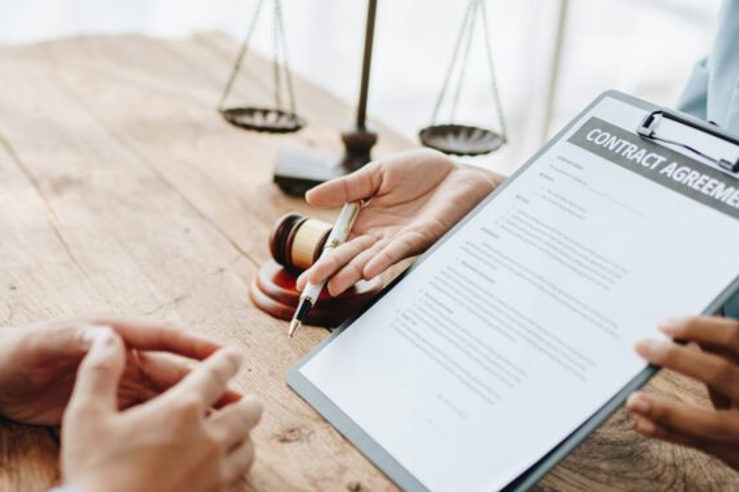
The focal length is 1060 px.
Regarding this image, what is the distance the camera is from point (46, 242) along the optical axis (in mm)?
1219

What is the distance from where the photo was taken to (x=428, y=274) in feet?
3.30

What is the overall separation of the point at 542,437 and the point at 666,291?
0.15m

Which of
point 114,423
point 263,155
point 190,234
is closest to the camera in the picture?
point 114,423

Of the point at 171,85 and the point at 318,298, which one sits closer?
the point at 318,298

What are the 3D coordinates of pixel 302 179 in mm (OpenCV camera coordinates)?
(-91, -89, 1442)

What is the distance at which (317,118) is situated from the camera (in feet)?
5.78

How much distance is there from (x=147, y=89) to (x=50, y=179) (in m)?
0.42

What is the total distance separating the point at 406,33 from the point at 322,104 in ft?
6.58

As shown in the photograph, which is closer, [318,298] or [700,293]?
[700,293]

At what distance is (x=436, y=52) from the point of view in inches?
152

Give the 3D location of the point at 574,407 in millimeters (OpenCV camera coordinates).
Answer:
(159, 125, 825)

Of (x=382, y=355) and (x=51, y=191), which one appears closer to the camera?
(x=382, y=355)

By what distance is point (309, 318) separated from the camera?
1.10 m

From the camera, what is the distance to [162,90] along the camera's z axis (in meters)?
1.79

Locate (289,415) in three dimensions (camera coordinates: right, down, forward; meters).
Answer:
(-0.07, 0.15, 0.94)

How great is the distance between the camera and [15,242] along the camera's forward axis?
121cm

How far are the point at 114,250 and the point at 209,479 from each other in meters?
0.52

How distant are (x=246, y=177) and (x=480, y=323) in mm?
645

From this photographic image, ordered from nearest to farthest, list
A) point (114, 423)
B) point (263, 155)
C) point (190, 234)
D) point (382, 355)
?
point (114, 423) < point (382, 355) < point (190, 234) < point (263, 155)

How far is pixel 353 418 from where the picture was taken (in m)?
0.92

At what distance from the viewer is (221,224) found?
132 cm

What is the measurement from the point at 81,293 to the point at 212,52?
3.34 ft
